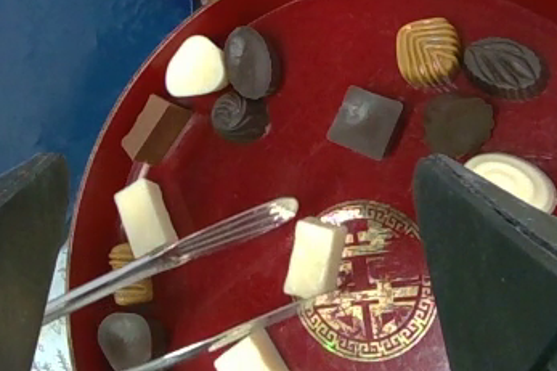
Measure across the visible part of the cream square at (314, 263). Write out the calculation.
Actual span ≈ 3.6 cm
Endpoints: (308, 297), (323, 220)
Apparent span = sqrt((323 - 308)^2 + (297 - 220)^2) = 78 px
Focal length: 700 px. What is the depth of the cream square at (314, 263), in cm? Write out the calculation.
Distance = focal length * actual span / apparent span = 700 * 3.6 / 78 = 32.3 cm
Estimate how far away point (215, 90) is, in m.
0.350
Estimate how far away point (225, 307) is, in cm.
33.8
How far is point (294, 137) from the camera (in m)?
0.340
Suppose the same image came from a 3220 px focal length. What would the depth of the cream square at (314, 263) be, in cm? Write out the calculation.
Distance = focal length * actual span / apparent span = 3220 * 3.6 / 78 = 148.6 cm
